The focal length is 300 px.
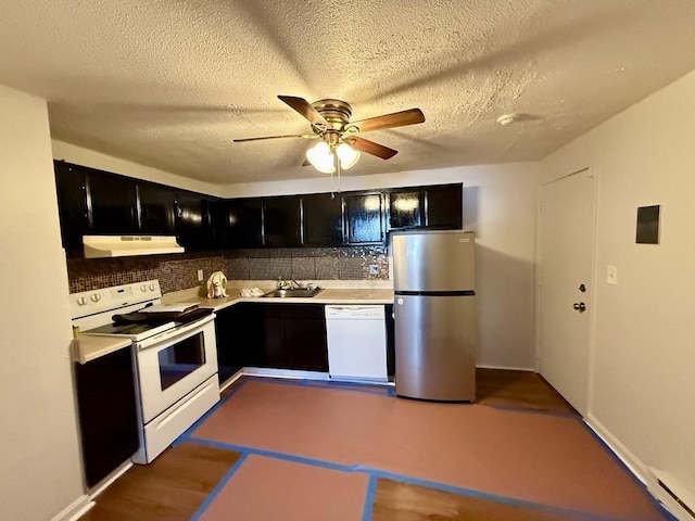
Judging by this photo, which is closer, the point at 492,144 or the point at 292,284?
the point at 492,144

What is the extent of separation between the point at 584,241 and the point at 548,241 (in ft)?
1.90

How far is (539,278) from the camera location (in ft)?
10.4

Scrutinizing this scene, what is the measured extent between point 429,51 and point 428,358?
234 cm

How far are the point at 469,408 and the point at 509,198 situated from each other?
215 cm

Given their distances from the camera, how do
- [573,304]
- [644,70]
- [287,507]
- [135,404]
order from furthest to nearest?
[573,304]
[135,404]
[287,507]
[644,70]

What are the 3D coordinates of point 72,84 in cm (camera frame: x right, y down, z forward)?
(-130, -83, 144)

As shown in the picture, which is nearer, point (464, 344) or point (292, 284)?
point (464, 344)

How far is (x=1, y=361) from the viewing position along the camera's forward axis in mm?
1435

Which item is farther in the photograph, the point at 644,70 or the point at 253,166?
the point at 253,166

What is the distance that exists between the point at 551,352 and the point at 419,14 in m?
3.11

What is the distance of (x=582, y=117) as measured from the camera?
2.01m

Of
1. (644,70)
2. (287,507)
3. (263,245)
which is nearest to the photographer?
(644,70)

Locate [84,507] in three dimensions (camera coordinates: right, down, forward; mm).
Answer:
(-1527, 1432, 1761)

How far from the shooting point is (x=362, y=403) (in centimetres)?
280

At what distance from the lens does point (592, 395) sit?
2320 millimetres

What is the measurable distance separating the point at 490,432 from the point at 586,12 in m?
2.54

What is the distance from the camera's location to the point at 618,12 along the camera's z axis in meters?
1.05

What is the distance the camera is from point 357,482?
1.89 meters

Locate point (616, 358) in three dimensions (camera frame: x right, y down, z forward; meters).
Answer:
(1.80, 0.66, 2.04)

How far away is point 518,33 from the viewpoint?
1.16 m

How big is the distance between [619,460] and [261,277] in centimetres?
368

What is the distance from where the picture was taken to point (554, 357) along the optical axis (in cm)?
289
